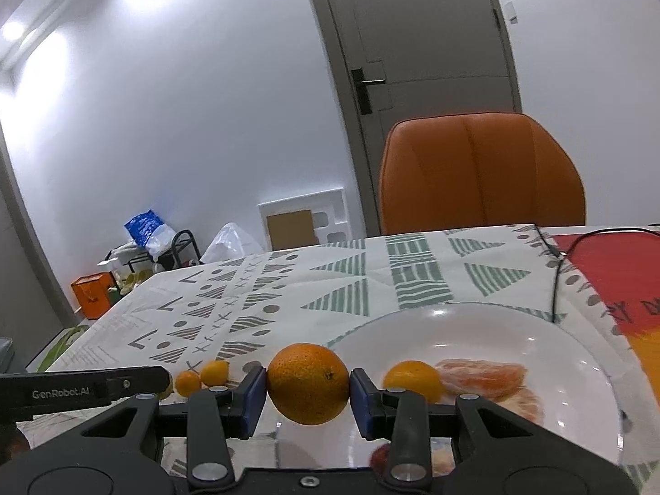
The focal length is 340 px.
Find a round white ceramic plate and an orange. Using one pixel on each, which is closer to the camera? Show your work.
Round white ceramic plate: pixel (566, 377), depth ≈ 16.9 cm
Orange: pixel (306, 375), depth ≈ 12.4 cm
Depths: 12.4 < 16.9
Answer: orange
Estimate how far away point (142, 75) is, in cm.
146.8
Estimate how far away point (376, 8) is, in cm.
114.1
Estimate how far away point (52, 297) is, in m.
2.22
